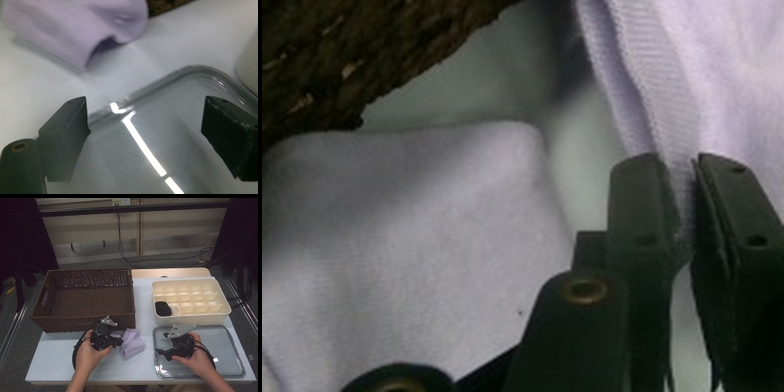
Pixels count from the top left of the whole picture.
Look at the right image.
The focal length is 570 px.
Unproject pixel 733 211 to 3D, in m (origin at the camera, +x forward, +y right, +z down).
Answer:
(0.079, 0.031, 0.002)

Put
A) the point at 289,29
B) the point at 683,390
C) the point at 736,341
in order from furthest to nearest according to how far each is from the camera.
the point at 683,390
the point at 289,29
the point at 736,341

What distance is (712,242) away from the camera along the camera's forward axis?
0.277 ft

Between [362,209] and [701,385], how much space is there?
3.19 inches

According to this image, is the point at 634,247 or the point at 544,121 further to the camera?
the point at 544,121

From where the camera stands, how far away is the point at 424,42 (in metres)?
0.125

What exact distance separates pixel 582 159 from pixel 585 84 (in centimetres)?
2.0

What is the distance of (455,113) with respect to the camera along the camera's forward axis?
5.42 inches

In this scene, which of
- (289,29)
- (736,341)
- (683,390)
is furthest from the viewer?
(683,390)

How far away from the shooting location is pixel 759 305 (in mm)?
72

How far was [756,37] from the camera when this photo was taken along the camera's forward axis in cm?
12.2

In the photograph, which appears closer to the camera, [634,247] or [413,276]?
[634,247]

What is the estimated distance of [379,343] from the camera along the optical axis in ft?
0.347

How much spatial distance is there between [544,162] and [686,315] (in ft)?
0.147

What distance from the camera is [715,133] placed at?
0.109 meters

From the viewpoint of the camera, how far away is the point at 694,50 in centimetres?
11.1

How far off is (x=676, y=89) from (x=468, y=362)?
6.4 centimetres

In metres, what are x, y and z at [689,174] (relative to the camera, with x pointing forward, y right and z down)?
(0.104, 0.032, -0.004)

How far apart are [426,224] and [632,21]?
0.056 metres

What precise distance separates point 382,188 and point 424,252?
1.4 cm

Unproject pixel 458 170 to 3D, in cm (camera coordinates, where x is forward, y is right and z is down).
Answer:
(11.6, -1.2, -0.5)

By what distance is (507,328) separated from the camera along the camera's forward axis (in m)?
0.112
